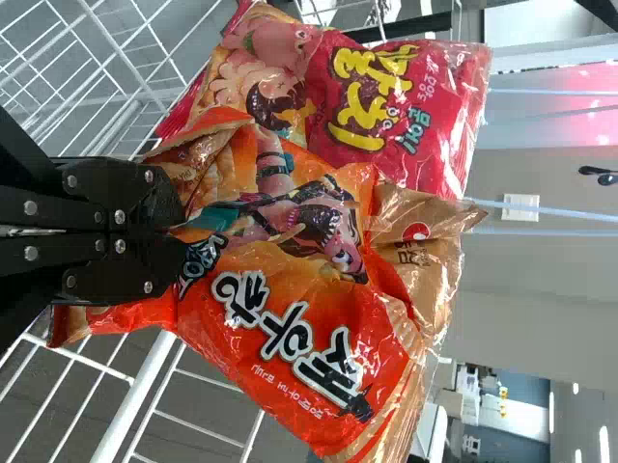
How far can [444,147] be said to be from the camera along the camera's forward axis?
0.787 ft

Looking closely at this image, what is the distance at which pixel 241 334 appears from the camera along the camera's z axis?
0.486 feet

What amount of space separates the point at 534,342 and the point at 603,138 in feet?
2.729

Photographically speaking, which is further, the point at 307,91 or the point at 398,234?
the point at 307,91

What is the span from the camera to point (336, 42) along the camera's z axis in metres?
0.256

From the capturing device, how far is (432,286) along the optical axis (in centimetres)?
18.7

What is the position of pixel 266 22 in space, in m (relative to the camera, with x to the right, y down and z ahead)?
(-0.035, -0.151, 0.276)

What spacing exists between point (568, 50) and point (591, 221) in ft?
3.909

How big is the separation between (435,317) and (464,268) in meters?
1.237

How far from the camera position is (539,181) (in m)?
1.431

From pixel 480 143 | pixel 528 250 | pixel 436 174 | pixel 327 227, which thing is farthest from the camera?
pixel 480 143

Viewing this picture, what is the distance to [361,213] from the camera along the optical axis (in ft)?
0.643

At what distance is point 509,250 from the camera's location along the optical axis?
130.2 cm

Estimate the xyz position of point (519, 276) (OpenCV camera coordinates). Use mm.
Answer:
(670, 154, 1233)

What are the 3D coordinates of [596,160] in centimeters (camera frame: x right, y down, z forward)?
(105.2, -25.6, 140.2)

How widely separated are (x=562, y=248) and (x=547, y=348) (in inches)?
16.68

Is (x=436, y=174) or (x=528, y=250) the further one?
(x=528, y=250)

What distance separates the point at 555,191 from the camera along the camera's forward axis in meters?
1.379

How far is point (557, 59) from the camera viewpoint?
0.323 m

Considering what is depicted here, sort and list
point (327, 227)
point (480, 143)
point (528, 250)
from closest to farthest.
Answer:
1. point (327, 227)
2. point (528, 250)
3. point (480, 143)

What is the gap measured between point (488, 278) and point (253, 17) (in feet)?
3.986

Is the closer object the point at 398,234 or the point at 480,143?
the point at 398,234

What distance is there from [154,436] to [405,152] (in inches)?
19.29
